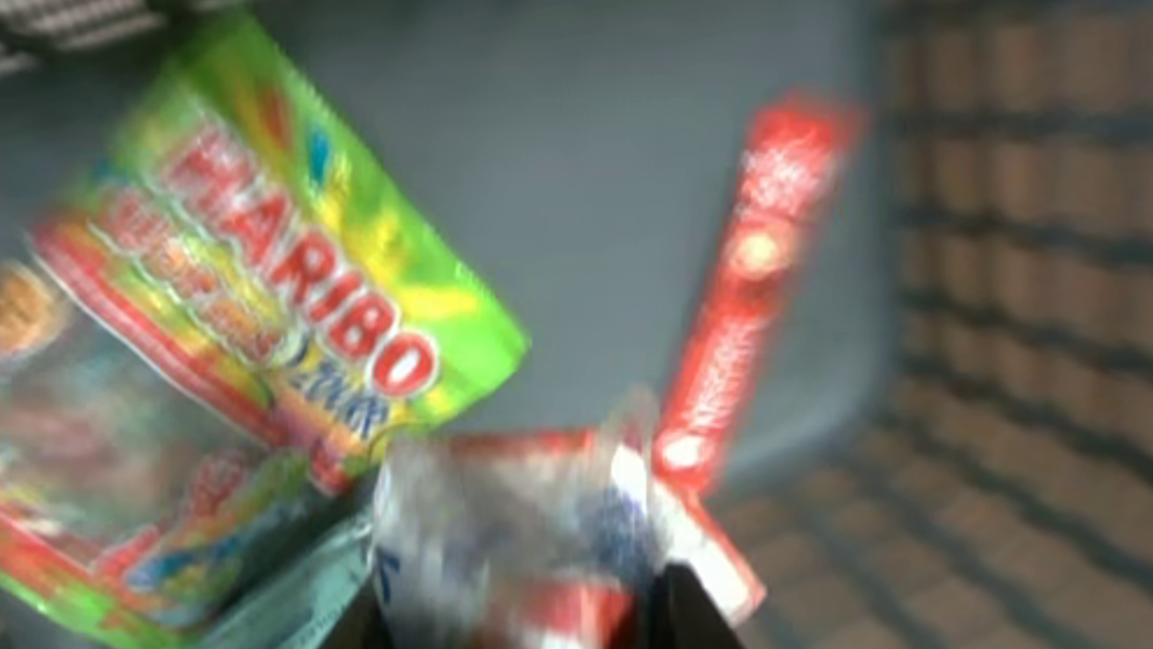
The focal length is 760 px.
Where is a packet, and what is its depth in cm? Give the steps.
Position in the image: (240, 322)
Endpoints: (31, 253), (272, 527)
Span in the image = sqrt((272 - 31)^2 + (527 - 253)^2) = 365 px
Physical span: about 10.7 cm
Depth = focal length * physical span / span in the image = 760 * 10.7 / 365 = 22.3 cm
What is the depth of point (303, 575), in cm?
25.3
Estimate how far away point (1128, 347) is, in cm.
21.2
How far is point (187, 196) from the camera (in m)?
0.206
